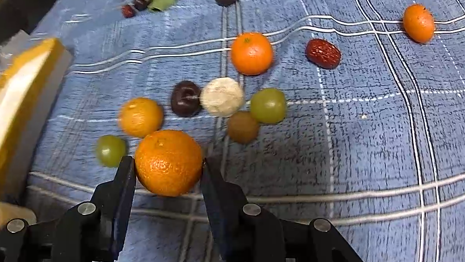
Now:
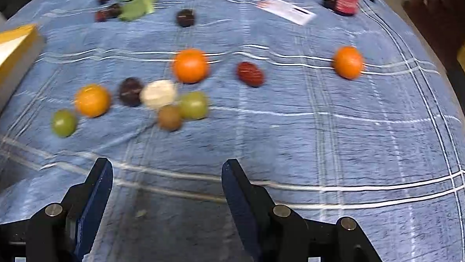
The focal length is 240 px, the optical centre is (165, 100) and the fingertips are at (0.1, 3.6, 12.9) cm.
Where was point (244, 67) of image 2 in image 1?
[314, 45]
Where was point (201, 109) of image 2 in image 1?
[279, 108]
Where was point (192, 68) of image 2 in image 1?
[255, 56]
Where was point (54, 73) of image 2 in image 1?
[89, 88]
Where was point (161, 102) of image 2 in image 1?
[226, 107]
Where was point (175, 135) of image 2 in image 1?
[251, 147]
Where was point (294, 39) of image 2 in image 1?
[354, 1]
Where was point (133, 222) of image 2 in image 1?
out of view
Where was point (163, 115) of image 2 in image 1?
[234, 124]
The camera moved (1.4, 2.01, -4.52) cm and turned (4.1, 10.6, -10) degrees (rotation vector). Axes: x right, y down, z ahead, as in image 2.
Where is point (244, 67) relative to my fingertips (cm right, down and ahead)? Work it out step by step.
Match in image 1: (314, 45)
Lens distortion: too large to triangulate
Depth ≈ 22.0 cm
Right of the camera ≈ 7.6 cm
Down from the camera ≈ -3.2 cm
Offset = (right, down, depth) − fingertips = (7.6, -3.2, 22.0) − (0.1, 3.6, 12.9) = (7.5, -6.8, 9.1) cm
Is that point where the fingertips would close? no
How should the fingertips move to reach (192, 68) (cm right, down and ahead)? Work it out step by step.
Match in image 1: (255, 56)
Lens distortion: too large to triangulate
Depth ≈ 22.6 cm
Right of the camera = (x − centre x) × depth / focal length = (192 − 165) × 22.6 / 240 = 2.5 cm
Down from the camera = (y − centre y) × depth / focal length = (68 − 100) × 22.6 / 240 = -3.0 cm
Offset = (right, down, depth) − fingertips = (2.5, -3.0, 22.6) − (0.1, 3.6, 12.9) = (2.4, -6.6, 9.7) cm
Is that point where the fingertips would close? no
